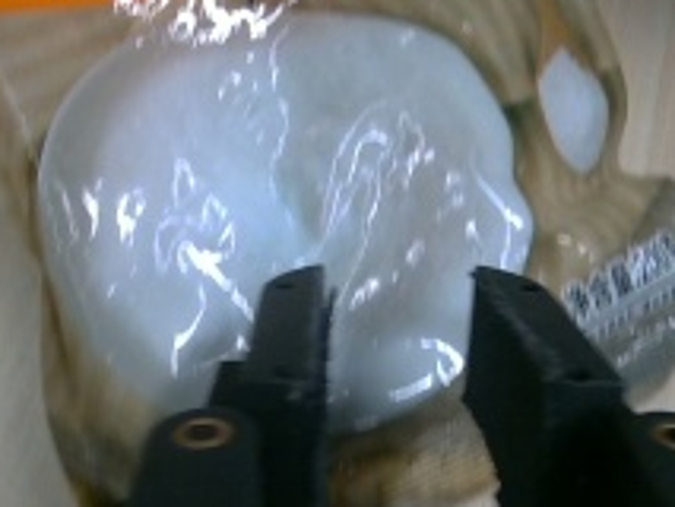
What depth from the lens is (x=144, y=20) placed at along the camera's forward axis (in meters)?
0.138

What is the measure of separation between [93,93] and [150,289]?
0.134 ft

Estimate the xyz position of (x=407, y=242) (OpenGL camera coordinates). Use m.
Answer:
(0.012, 0.002, -0.115)

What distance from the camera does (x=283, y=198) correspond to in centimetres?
12.8

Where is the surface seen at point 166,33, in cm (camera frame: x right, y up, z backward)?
(-3.4, 4.4, -13.9)

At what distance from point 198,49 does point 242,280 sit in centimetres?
6.0

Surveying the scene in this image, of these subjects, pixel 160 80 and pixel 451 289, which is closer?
pixel 451 289

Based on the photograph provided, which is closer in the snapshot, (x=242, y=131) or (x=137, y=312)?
(x=137, y=312)

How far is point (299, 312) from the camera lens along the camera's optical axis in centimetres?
8.7

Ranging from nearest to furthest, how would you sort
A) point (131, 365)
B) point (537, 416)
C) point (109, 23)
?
point (537, 416) → point (131, 365) → point (109, 23)

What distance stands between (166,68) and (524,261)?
0.078 meters

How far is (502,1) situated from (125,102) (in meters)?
0.088

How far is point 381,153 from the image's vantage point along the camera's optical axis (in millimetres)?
135

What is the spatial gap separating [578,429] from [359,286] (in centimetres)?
4.4

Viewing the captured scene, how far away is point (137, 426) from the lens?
0.094 m

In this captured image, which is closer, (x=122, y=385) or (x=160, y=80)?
(x=122, y=385)

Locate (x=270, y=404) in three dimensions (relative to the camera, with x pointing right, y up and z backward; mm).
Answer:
(-7, -16, -72)

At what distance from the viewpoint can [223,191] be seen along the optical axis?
4.95 inches

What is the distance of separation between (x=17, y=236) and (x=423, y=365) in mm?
90

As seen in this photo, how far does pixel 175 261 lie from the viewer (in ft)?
0.346

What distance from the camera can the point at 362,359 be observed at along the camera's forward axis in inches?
4.06

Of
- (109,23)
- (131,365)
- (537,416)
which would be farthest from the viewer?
(109,23)

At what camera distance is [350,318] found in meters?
0.105
